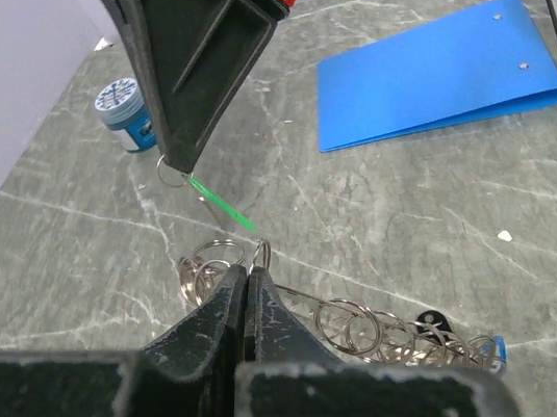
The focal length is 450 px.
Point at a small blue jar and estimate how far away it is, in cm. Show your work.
Pixel: (122, 110)
Edge pixels: (111, 83), (138, 151)
Size in pixels = √((138 - 111)² + (151 - 83)²) = 73 px
Physical size ≈ 8.7 cm
Depth = focal length × physical size / size in pixels = 450 × 8.7 / 73 = 53.6 cm
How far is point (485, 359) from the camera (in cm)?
29.9
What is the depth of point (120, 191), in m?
0.542
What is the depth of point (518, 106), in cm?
41.1
